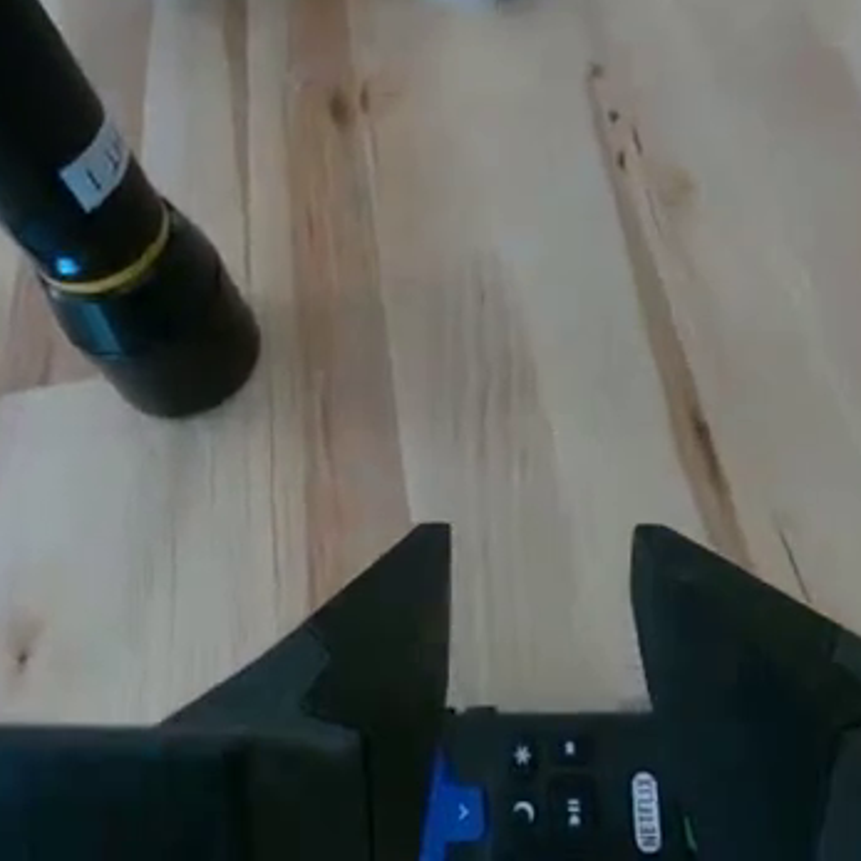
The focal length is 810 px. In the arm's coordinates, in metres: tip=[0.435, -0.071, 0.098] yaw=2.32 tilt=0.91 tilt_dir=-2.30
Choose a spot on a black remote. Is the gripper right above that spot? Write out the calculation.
Black remote: at (549, 795)
Where the gripper would land: (558, 704)
Gap right in the image ≈ -0.002 m
Gap up in the image ≈ -0.021 m
Image right, in the arm's axes = (cos(yaw), sin(yaw)) = (cos(2.32), sin(2.32)) = (-0.681, 0.732)
Image up, in the arm's axes = (-sin(yaw), cos(yaw)) = (-0.732, -0.681)
Move = gap right × image right + gap up × image up = -0.002 × (-0.681, 0.732) + (-0.021) × (-0.732, -0.681) = (0.017, 0.013) m
Goal = tip + move = (0.435, -0.071) + (0.017, 0.013) = (0.452, -0.058) m
Distance to move = √(0.017² + 0.013²) = 0.021 m
Lined up (within 0.02 m)? 0.021 ≥ 0.02, so no
